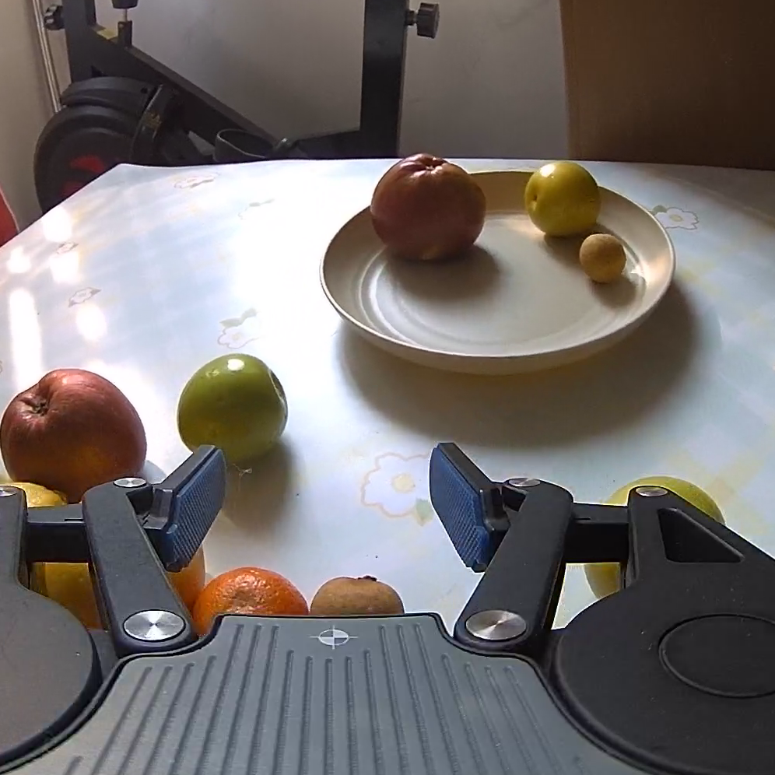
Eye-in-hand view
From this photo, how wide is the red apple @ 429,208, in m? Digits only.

0.065

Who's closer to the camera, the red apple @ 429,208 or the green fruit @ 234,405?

green fruit

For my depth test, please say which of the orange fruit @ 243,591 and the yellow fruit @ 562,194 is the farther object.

yellow fruit

